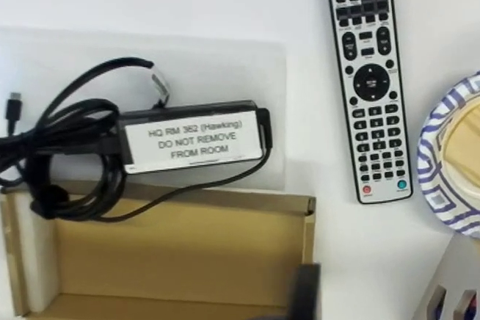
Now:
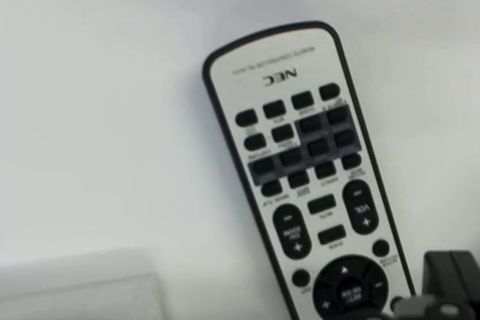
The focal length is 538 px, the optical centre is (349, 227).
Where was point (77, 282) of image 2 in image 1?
[250, 51]
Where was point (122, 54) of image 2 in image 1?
out of view
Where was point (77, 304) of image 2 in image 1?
[249, 61]
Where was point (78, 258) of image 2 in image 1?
[253, 40]
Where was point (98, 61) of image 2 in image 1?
out of view
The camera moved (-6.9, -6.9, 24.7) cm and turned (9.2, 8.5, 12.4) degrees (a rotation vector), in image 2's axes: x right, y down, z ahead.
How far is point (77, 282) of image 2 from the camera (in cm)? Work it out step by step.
Match in image 1: (250, 51)
Lens distortion: small
With the camera's turn undone = (250, 51) rotated by (-9.2, -8.5, -12.4) degrees = (143, 170)
Disparity in y = 170 - 282 = -112 px
Pixels from centre = 170 - 227 = -57 px
Depth = (focal length · move down - pixels from centre · move ahead) / disparity = (538 · (-6.9) - (-57) · 24.7) / (-112) = (-3712.2 - (-1407.9)) / (-112) = -2304.3 / (-112) = 20.6 cm
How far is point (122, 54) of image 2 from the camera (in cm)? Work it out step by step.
Match in image 1: out of view, so can't triangulate
Depth by eye ≈ 19.8 cm
